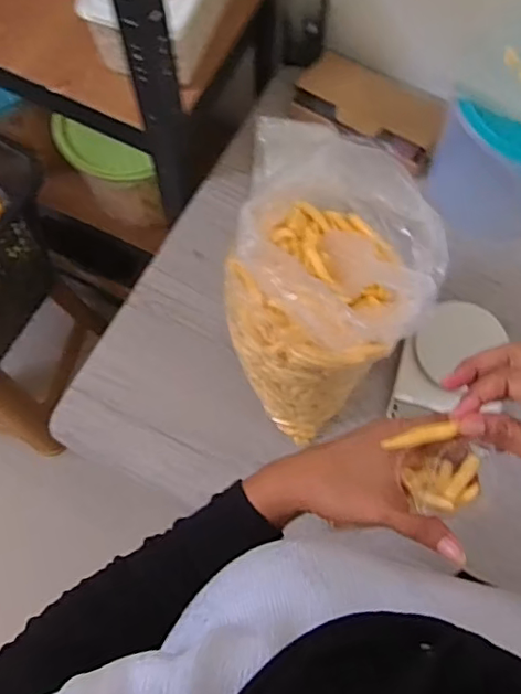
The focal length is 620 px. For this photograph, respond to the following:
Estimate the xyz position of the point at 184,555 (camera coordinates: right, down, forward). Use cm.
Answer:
(-5.1, 14.2, 41.1)

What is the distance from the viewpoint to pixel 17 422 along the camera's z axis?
1.257m

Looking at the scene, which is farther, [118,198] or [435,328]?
[118,198]

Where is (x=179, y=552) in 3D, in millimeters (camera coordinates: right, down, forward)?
(-55, 141, 414)

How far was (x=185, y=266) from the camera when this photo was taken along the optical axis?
2.740ft

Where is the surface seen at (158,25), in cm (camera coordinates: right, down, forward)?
(-10.4, -32.9, 65.5)

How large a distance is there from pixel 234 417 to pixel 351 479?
376 millimetres

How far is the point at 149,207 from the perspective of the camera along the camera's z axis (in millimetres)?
1078

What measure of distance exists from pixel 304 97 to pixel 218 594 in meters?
0.725

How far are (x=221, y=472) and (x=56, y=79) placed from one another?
1.766 feet

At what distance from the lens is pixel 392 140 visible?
856 millimetres

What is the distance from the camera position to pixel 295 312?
1.584ft

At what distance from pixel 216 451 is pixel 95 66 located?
1.710 feet

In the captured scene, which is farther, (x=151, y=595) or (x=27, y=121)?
(x=27, y=121)

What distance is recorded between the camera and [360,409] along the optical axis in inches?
30.55

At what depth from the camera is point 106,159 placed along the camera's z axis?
0.990 metres

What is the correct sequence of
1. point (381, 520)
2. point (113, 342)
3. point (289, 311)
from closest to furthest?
1. point (381, 520)
2. point (289, 311)
3. point (113, 342)

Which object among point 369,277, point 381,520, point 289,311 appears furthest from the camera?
point 369,277

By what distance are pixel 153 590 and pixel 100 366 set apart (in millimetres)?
425

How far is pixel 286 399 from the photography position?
667mm

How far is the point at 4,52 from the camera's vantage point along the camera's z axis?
0.824 metres

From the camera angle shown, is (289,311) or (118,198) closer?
(289,311)

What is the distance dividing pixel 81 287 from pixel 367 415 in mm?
871
